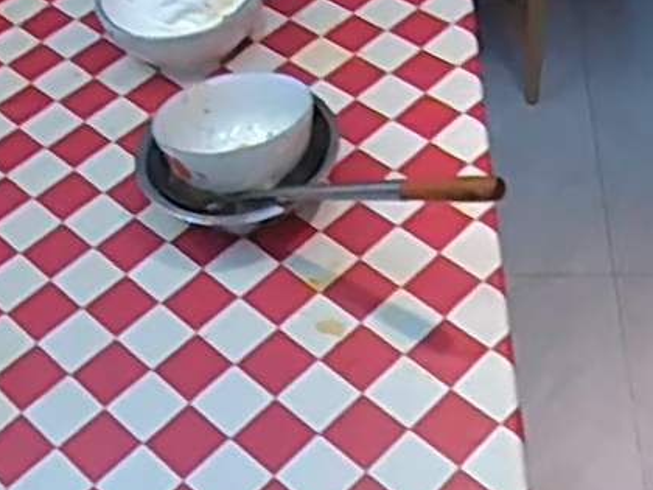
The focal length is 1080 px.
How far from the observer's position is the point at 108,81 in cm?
120.6

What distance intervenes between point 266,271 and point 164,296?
9.8cm

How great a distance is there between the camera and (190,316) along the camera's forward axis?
0.978 meters

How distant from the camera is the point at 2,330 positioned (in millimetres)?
996

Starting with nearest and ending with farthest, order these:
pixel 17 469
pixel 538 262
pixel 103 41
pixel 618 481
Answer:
pixel 17 469 → pixel 103 41 → pixel 618 481 → pixel 538 262

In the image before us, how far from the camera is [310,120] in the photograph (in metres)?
1.006

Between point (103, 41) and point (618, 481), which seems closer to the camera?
point (103, 41)

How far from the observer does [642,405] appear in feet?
5.692

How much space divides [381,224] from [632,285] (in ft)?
3.155

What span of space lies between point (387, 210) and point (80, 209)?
0.314m

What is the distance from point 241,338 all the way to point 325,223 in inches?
5.88

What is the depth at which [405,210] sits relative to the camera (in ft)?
3.351

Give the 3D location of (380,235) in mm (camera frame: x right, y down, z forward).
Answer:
(50, -9, 1014)

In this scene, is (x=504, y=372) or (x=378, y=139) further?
(x=378, y=139)

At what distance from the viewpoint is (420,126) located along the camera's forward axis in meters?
1.112

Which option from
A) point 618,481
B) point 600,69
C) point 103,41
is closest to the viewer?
point 103,41

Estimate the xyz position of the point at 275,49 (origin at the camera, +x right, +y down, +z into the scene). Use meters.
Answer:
(-0.058, -0.223, 1.224)

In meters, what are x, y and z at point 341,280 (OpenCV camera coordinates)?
(0.013, 0.033, 0.987)

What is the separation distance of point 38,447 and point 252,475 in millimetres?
192

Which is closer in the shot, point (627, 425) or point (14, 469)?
point (14, 469)

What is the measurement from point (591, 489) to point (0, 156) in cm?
102.3

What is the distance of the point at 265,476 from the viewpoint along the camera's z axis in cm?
86.4

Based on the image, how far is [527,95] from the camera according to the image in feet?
6.934
